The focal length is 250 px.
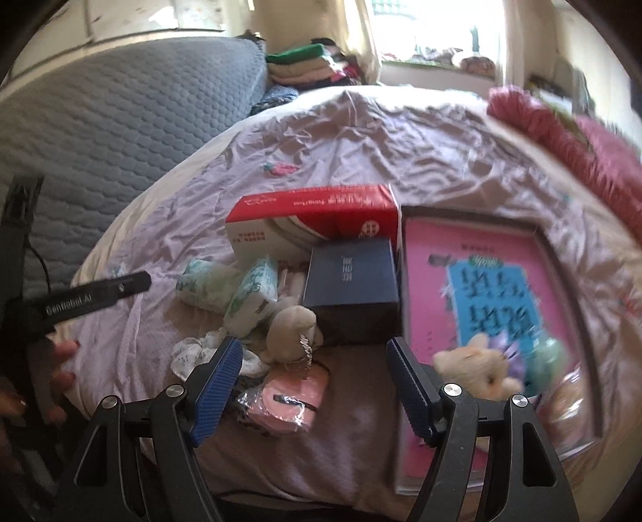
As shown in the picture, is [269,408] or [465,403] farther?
[269,408]

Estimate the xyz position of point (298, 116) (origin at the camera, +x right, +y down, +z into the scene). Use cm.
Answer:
(-5.3, -46.3, 61.9)

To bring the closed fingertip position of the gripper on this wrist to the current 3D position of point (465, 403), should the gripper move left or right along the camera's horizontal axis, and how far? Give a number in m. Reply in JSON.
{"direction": "right", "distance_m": 0.049}

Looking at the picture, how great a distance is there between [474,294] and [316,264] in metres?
0.170

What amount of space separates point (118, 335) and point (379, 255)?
1.105 ft

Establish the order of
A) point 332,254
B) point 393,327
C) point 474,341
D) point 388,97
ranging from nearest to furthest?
point 474,341 → point 393,327 → point 332,254 → point 388,97

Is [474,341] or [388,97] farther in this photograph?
[388,97]

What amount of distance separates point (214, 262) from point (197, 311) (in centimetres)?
6.3

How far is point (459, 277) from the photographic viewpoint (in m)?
0.240

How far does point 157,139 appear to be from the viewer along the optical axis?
591 mm

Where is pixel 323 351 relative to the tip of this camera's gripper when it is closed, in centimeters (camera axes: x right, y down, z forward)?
(0.6, 3.5, 9.5)

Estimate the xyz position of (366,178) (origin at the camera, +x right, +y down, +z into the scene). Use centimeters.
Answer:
(9.0, -17.3, 41.7)

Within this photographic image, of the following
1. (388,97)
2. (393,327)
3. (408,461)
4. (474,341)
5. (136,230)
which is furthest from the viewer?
(388,97)

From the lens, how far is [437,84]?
190.6 cm

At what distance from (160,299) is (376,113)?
0.728 meters

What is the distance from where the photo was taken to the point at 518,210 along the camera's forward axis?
12.19 inches

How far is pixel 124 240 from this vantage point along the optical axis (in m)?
0.386

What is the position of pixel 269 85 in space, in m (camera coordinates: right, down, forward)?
(-0.326, -1.300, 1.319)

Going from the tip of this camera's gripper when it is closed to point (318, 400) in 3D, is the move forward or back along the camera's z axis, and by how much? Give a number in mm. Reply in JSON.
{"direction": "forward", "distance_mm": 27}

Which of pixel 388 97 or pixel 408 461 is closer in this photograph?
pixel 408 461

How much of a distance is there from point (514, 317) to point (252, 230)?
0.289 metres

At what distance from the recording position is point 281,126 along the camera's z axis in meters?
0.610

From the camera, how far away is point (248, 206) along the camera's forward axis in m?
0.256

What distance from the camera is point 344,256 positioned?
0.704 ft

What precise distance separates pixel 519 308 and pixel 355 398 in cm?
19.9

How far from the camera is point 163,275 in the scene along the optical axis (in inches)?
12.37

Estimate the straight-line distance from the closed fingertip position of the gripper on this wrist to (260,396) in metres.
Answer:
0.060
